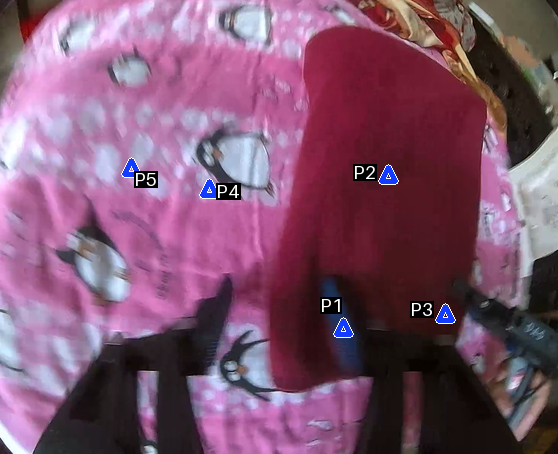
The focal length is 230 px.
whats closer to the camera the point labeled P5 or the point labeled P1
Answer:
The point labeled P1 is closer to the camera.
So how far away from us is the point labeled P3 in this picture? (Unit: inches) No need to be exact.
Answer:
About 5 inches from the camera.
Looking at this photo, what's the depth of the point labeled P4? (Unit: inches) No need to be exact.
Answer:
About 5 inches from the camera.
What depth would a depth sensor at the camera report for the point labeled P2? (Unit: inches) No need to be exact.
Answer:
About 5 inches.
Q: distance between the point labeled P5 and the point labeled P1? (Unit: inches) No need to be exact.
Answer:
They're about 5 inches apart.
